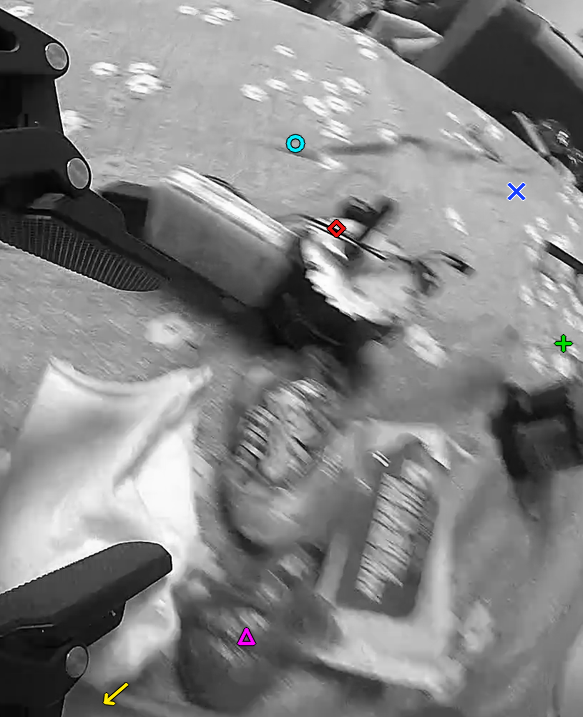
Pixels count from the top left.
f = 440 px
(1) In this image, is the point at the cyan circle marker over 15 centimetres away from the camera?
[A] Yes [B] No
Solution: A
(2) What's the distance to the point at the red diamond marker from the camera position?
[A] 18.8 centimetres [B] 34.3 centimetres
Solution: A
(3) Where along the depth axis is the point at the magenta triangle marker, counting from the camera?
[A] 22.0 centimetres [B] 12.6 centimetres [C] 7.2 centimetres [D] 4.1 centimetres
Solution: B
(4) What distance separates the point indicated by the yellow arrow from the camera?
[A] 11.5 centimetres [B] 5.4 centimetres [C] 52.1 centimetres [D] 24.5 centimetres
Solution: A
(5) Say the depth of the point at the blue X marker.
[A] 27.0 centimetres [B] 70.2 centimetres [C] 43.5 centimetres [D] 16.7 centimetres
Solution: C
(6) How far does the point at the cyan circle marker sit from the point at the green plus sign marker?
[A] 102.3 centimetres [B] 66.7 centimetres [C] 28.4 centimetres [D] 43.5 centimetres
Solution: C
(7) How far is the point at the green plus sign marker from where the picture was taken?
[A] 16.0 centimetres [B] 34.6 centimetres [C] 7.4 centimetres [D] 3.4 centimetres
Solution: B
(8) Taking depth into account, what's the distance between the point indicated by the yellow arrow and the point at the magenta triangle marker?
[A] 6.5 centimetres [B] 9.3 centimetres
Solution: A
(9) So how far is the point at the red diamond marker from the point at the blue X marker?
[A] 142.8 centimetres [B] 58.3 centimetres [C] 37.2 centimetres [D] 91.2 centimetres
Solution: C
